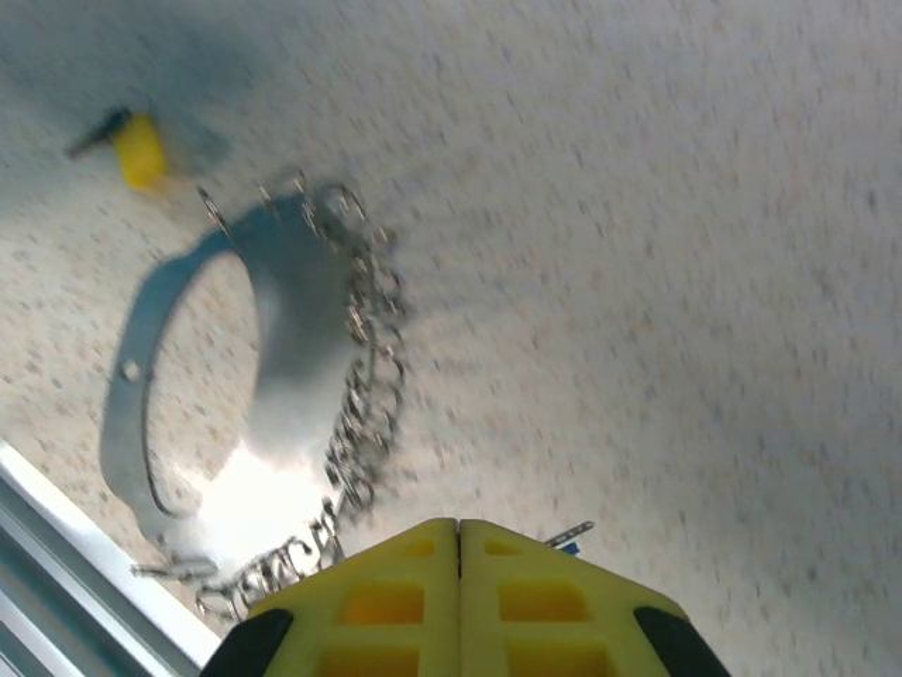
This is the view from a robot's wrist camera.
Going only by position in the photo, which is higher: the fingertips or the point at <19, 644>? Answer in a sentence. The fingertips are higher in the photo.
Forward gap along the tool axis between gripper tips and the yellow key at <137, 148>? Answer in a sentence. Counting only the direction the gripper points, the yellow key at <137, 148> is ahead of the jaw tips by 20.1 centimeters.
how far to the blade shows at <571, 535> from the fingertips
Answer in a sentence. Distance from the claw tips to the blade shows at <571, 535> is estimated at 12.6 centimeters.
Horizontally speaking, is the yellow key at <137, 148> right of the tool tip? nope
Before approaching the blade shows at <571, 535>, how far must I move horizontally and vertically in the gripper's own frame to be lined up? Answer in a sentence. The in-plane displacement from the gripper axis to the blade shows at <571, 535> amounts to 4.2 centimeters to the right and 8.3 centimeters down.
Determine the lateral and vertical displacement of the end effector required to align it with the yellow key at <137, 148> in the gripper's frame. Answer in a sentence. The sideways and vertical offset from the gripper's axis to the yellow key at <137, 148> is 15.0 centimeters to the left and 4.1 centimeters up.
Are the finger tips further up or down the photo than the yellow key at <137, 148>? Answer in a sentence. The finger tips are further down in the photo.
